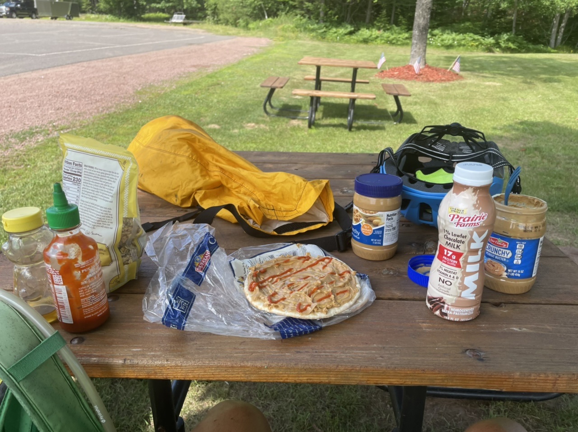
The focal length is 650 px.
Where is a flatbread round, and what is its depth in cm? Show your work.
Position in the image: (302, 287)
Edge pixels: (244, 286), (360, 287)
Apparent size = √((360 − 244)² + (287 − 286)²) = 116 px
Real size ≈ 15.2 cm
Distance from the camera = focal length × real size / apparent size = 650 × 15.2 / 116 = 85.2 cm
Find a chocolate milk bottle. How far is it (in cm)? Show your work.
Position in the image: (462, 244)
Edge pixels: (449, 319), (475, 162)
Apparent size = √((475 − 449)² + (319 − 162)²) = 159 px
Real size ≈ 18.9 cm
Distance from the camera = focal length × real size / apparent size = 650 × 18.9 / 159 = 77.3 cm
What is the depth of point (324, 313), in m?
0.804
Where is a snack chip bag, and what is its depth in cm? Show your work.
Position in the image: (105, 203)
Edge pixels: (85, 138), (129, 280)
Apparent size = √((129 − 85)² + (280 − 138)²) = 149 px
Real size ≈ 19.4 cm
Distance from the camera = focal length × real size / apparent size = 650 × 19.4 / 149 = 84.6 cm
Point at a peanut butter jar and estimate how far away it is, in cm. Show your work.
Position in the image: (515, 244)
Edge pixels: (505, 292), (525, 195)
Apparent size = √((525 − 505)² + (292 − 195)²) = 99 px
Real size ≈ 12.7 cm
Distance from the camera = focal length × real size / apparent size = 650 × 12.7 / 99 = 83.4 cm
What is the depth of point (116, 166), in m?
0.852
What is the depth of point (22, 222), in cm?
75.7
